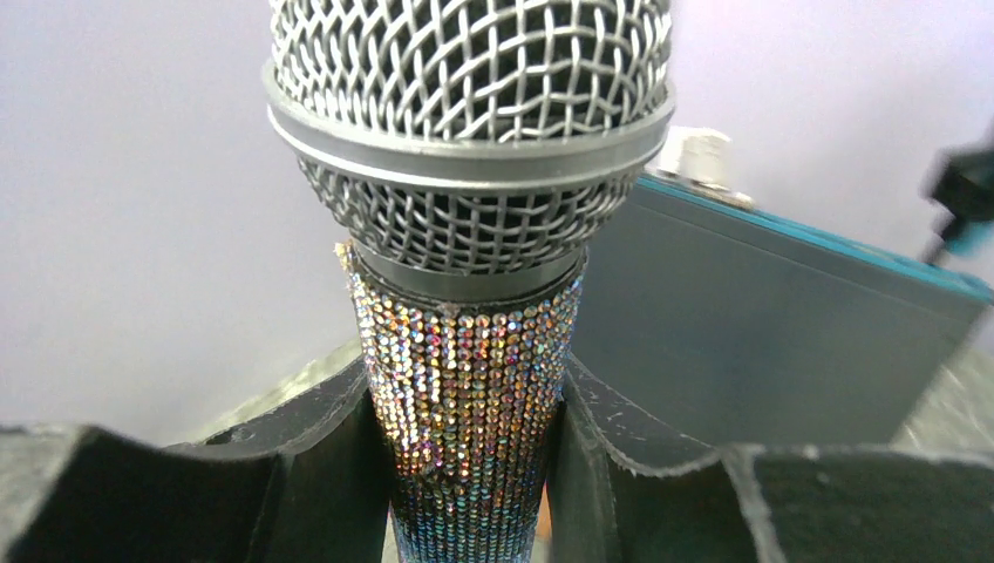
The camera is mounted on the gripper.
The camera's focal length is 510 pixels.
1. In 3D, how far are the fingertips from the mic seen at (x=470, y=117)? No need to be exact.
0.10 metres.
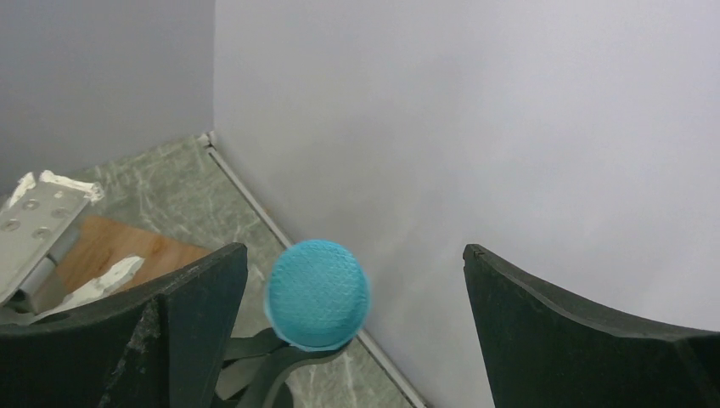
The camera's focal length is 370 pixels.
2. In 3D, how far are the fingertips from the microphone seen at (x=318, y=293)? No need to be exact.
0.02 metres.
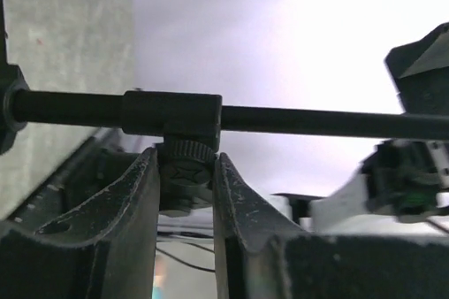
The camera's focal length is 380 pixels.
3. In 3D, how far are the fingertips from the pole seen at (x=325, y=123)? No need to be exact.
0.05 metres.
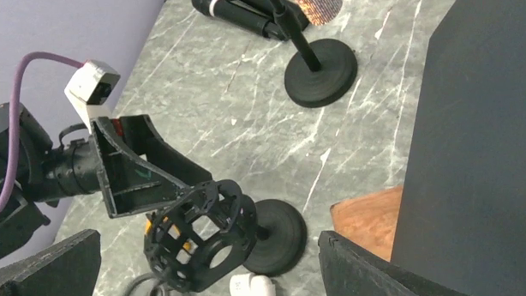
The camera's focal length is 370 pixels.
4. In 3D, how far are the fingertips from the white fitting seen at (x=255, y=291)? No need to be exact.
0.36 metres.
